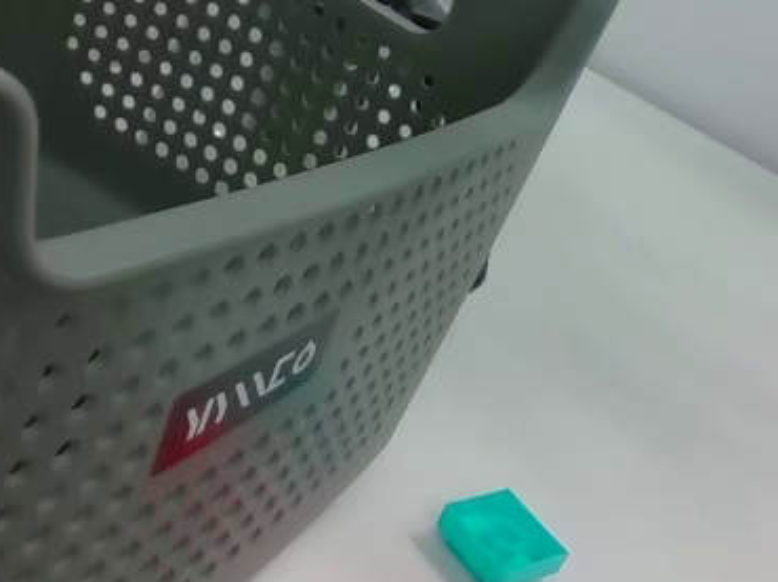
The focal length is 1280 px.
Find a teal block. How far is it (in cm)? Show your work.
Location: (499, 538)
Endpoints: (461, 500), (537, 581)
Span in pixels = sqrt((537 - 461)**2 + (581 - 500)**2) = 111 px
True span ~ 3.5 cm
Distance from the camera = focal length * true span / span in pixels = 1280 * 3.5 / 111 = 40.4 cm
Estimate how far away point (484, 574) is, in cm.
40.5
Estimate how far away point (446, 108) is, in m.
0.43
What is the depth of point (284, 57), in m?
0.47
